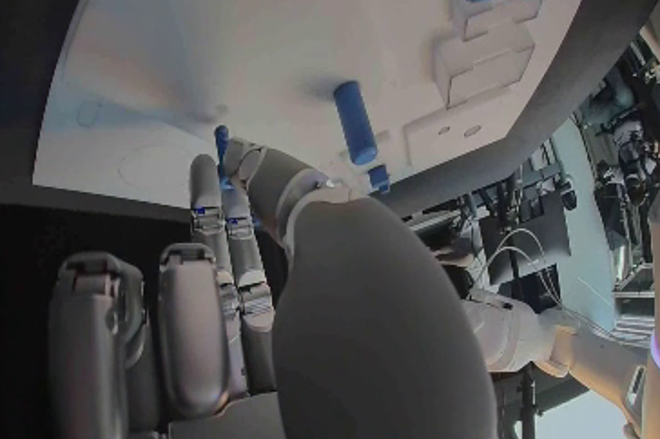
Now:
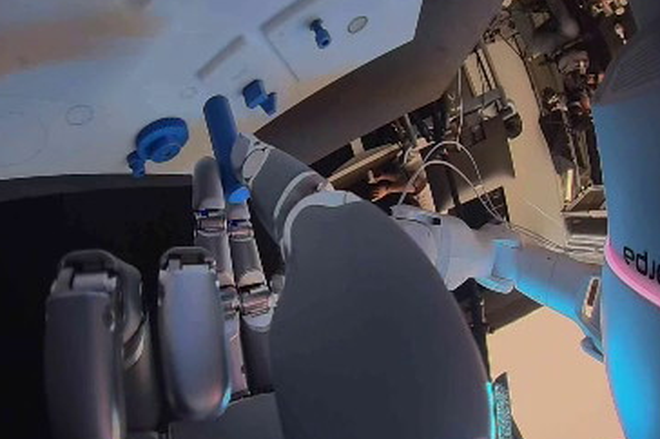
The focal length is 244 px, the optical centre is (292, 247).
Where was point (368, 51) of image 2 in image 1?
[469, 147]
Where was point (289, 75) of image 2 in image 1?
[405, 162]
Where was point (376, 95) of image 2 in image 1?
[459, 176]
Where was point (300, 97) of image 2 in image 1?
[402, 176]
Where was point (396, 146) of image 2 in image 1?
[454, 213]
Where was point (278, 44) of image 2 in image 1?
[411, 141]
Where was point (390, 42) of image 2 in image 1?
[488, 140]
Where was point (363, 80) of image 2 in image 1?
[454, 166]
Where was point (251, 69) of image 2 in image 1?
[382, 157]
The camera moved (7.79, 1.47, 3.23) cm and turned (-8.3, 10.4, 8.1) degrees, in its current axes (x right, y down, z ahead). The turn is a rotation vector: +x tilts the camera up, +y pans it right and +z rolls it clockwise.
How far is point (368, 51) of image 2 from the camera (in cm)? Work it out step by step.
Same point in image 1: (469, 147)
Lens distortion: too large to triangulate
Depth: about 26.3 cm
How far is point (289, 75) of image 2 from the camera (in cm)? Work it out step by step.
Same point in image 1: (405, 162)
Lens distortion: too large to triangulate
Depth: about 24.9 cm
